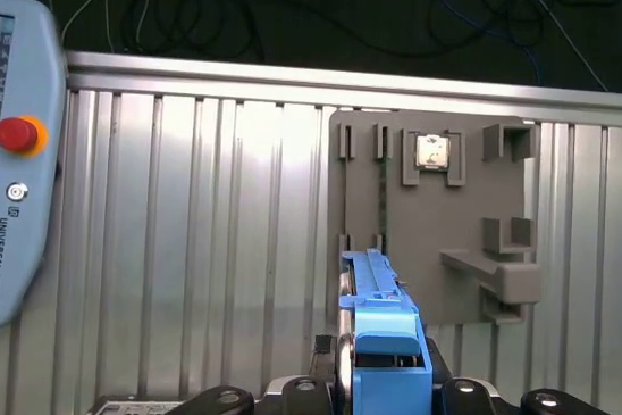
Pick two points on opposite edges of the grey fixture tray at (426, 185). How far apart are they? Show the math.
True size ≈ 21.6 cm
Opposite edges: (434, 113), (434, 324)
Apparent size = 324 - 113 = 211 px
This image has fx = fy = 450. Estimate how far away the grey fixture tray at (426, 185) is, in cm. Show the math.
Depth = focal length × true size / apparent size = 450 × 21.6 / 211 = 46.1 cm
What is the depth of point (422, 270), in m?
0.46
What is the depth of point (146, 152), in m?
0.44
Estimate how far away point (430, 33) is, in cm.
127.4
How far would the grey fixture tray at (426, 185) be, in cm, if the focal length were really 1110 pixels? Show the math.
Depth = focal length × true size / apparent size = 1110 × 21.6 / 211 = 113.6 cm
